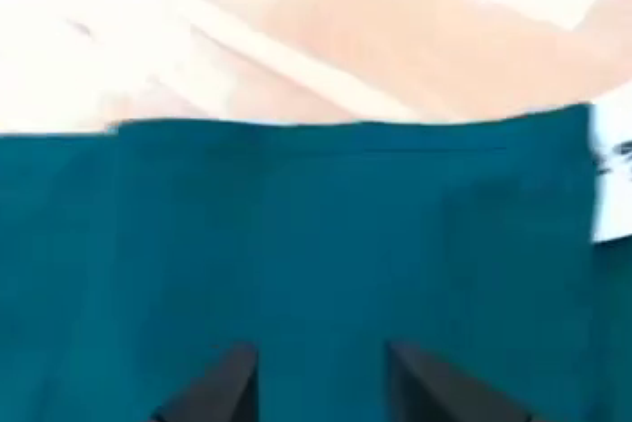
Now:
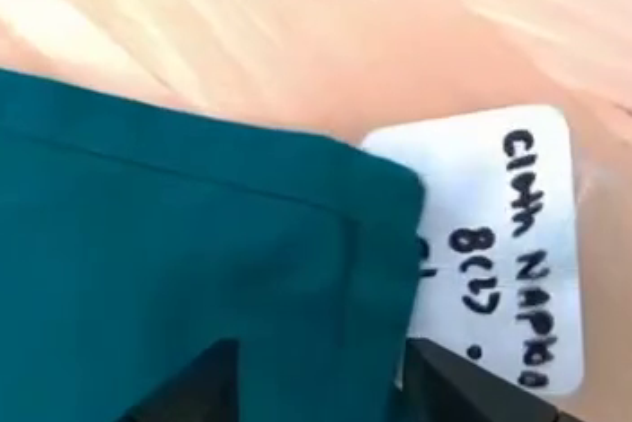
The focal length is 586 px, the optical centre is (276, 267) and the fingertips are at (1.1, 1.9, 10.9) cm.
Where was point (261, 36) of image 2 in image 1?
[485, 78]
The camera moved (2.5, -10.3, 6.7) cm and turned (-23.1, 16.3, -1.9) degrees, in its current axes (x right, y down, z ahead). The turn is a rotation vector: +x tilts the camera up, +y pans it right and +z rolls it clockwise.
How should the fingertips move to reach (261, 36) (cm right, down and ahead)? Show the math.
Same point in image 1: (485, 78)
Lens distortion: small
Without the rotation = (485, 78) rotated by (23.1, -16.3, 1.9) degrees = (347, -209)
Parallax in y = -209 - 36 = -245 px
Pixels from centre = -209 - 267 = -476 px
Depth = (focal length · move down - pixels from centre · move ahead) / parallax = (586 · (-10.3) - (-476) · 6.7) / (-245) = (-6035.8 - (-3189.2)) / (-245) = -2846.6 / (-245) = 11.6 cm
Right of the camera = (x - centre x) · depth / focal length = (261 - 276) · 11.6 / 586 = -0.3 cm
Down from the camera = (y - centre y) · depth / focal length = (36 - 267) · 11.6 / 586 = -4.6 cm
From the fingertips = (right, down, depth) - fingertips = (-0.3, -4.6, 11.6) - (1.1, 1.9, 10.9) = (-1.4, -6.5, 0.7) cm
Between the fingers? no
